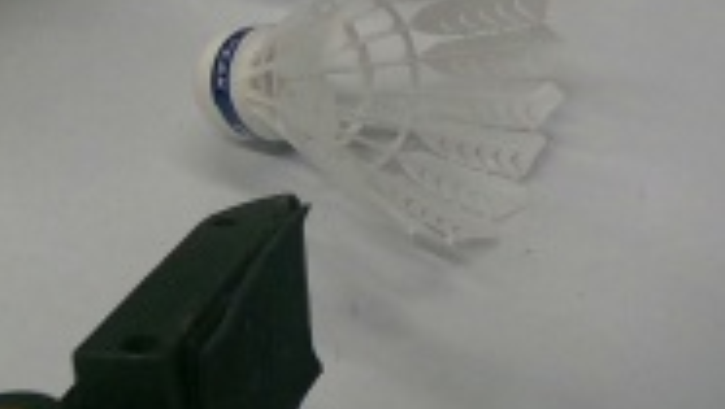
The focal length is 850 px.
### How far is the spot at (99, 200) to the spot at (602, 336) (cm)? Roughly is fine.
12 cm.

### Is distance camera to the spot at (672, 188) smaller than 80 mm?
No.

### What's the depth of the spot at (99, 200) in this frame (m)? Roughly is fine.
0.21 m.

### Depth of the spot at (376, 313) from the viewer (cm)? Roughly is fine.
16 cm.

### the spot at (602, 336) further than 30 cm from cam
No.

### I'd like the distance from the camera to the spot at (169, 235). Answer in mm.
194 mm.

